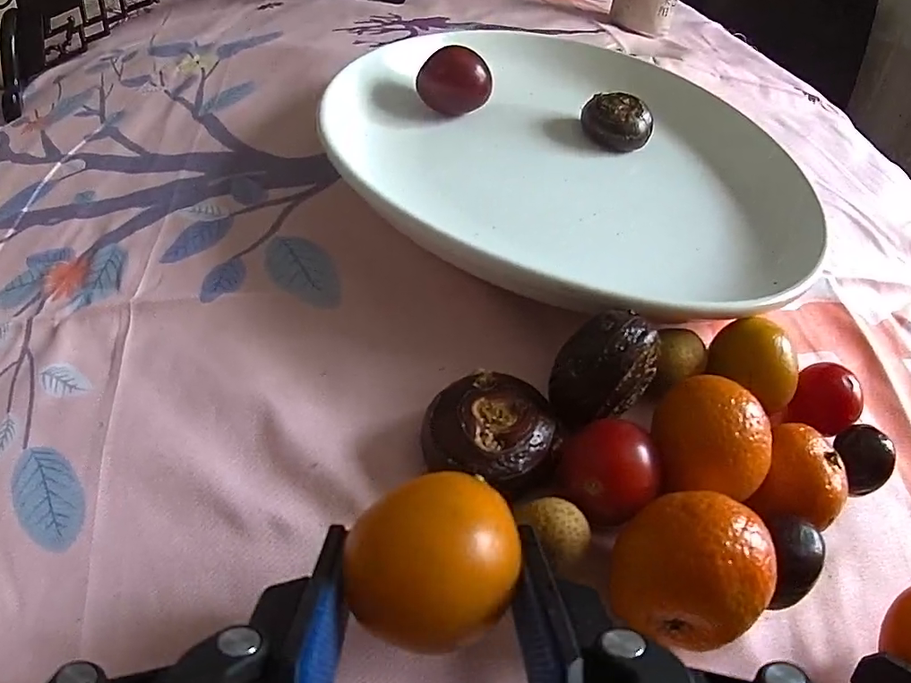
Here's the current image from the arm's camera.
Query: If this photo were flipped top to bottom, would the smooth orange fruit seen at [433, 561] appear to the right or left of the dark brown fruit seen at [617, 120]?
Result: left
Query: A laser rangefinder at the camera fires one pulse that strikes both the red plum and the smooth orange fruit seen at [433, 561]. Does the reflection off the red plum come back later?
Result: yes
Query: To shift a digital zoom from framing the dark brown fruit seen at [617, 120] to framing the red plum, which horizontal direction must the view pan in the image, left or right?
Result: left
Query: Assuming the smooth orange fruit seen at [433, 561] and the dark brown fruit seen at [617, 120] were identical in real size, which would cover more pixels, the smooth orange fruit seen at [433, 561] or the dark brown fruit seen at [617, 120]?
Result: the smooth orange fruit
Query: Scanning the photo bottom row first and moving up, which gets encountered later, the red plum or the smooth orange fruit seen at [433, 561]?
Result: the red plum
